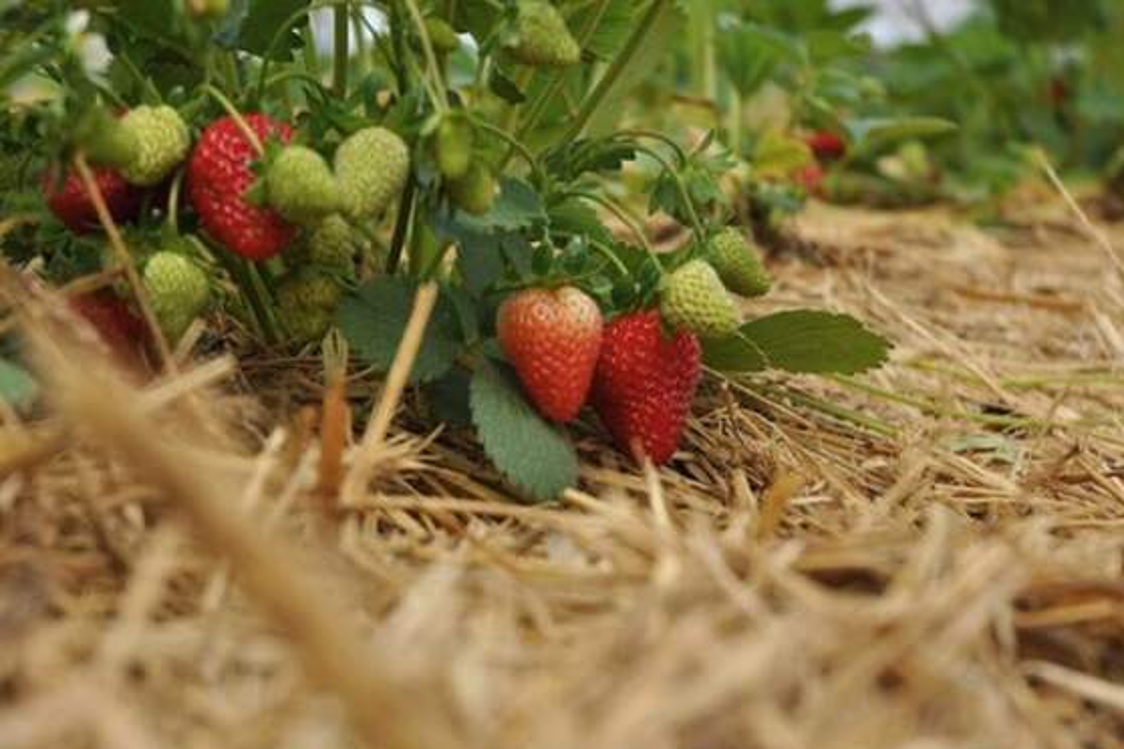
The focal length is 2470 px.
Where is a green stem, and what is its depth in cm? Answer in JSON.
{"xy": [401, 222], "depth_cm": 68.0}
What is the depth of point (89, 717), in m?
0.473
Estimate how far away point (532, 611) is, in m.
0.548
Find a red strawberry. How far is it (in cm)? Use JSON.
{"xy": [645, 385], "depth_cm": 66.6}
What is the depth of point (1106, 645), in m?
0.558
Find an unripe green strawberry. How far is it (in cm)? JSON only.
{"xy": [371, 172], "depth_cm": 62.6}
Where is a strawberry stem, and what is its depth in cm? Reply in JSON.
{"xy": [627, 224], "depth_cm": 70.3}
